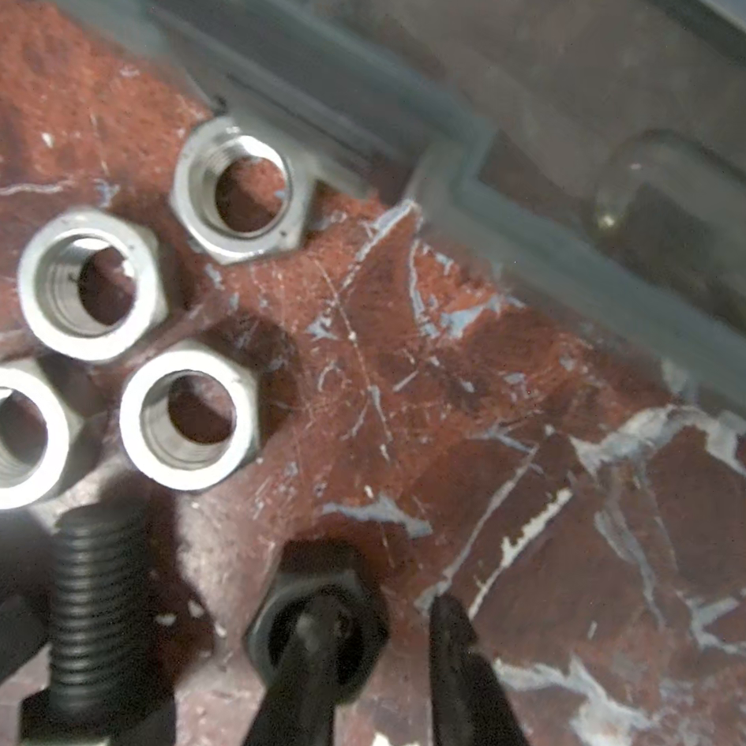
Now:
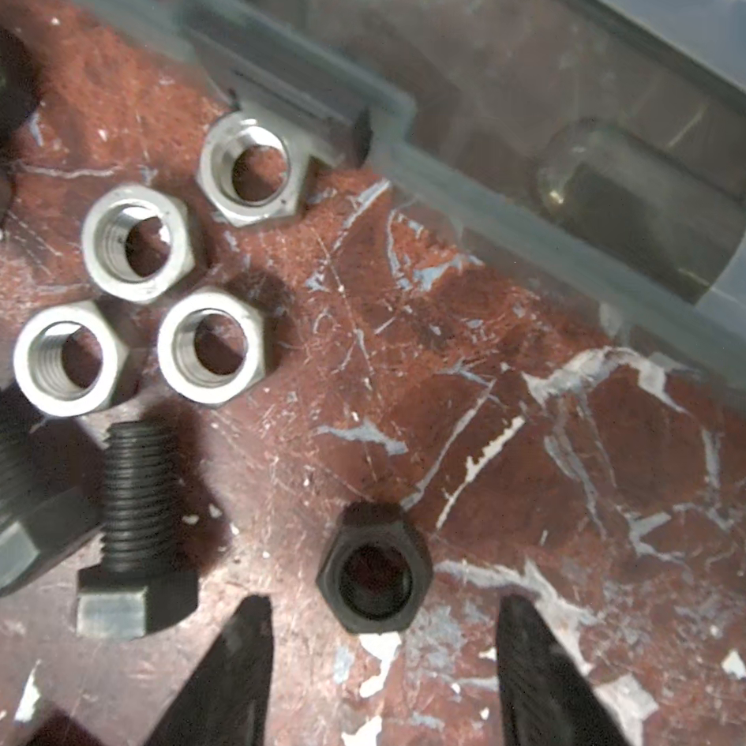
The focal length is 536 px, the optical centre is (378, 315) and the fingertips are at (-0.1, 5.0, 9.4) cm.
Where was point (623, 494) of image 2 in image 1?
[685, 578]
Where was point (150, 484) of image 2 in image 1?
[112, 595]
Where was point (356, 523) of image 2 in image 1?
[370, 621]
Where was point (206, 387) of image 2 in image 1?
[185, 470]
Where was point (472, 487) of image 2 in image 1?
[509, 573]
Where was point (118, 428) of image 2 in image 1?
[70, 521]
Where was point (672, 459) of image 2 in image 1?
[742, 536]
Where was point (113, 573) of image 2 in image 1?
[64, 715]
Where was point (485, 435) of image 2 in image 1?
[525, 511]
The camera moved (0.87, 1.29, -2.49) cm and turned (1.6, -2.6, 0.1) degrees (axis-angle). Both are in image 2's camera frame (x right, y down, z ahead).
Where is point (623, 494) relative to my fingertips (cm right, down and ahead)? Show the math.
Match in image 1: (685, 578)
Lens distortion: small
Without the rotation = (685, 578) rotated by (-1.6, 2.6, -0.1) degrees = (723, 604)
Parallax in y = 604 - 494 = 110 px
Pixels from centre = 604 - 315 = 289 px
Depth = (focal length × move down - pixels from centre × move ahead) / parallax = (536 × 1.29 - 289 × (-2.49)) / 110 = (691.44 - (-719.61)) / 110 = 1411.05 / 110 = 12.8 cm
Right of the camera ≈ 5.9 cm
Down from the camera ≈ 4.0 cm
Offset = (right, down, depth) - fingertips = (5.9, 4.0, 12.8) - (-0.1, 5.0, 9.4) = (6.0, -1.0, 3.4) cm
Would the fingertips close on that exact spot? no
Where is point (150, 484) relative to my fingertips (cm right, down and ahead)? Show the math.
Match in image 1: (112, 595)
Lens distortion: small
Without the rotation = (112, 595) rotated by (-1.6, 2.6, -0.1) degrees = (138, 609)
Parallax in y = 609 - 484 = 125 px
Pixels from centre = 609 - 315 = 294 px
Depth = (focal length × move down - pixels from centre × move ahead) / parallax = (536 × 1.29 - 294 × (-2.49)) / 125 = (691.44 - (-732.06)) / 125 = 1423.5 / 125 = 11.4 cm
Right of the camera ≈ -4.8 cm
Down from the camera ≈ 3.4 cm
Offset = (right, down, depth) - fingertips = (-4.8, 3.4, 11.4) - (-0.1, 5.0, 9.4) = (-4.7, -1.6, 2.0) cm
Would the fingertips close on that exact spot? no
